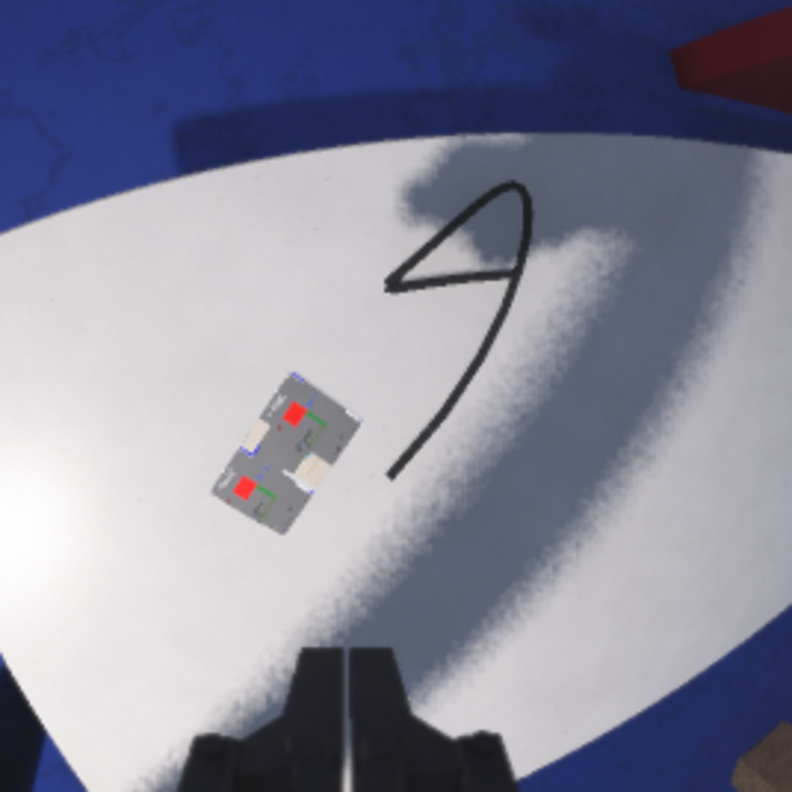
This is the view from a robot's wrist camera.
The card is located 22.9 cm from the end effector's fingertips.
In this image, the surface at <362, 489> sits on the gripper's right.
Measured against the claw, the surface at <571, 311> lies right.
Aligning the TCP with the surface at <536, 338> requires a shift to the right.
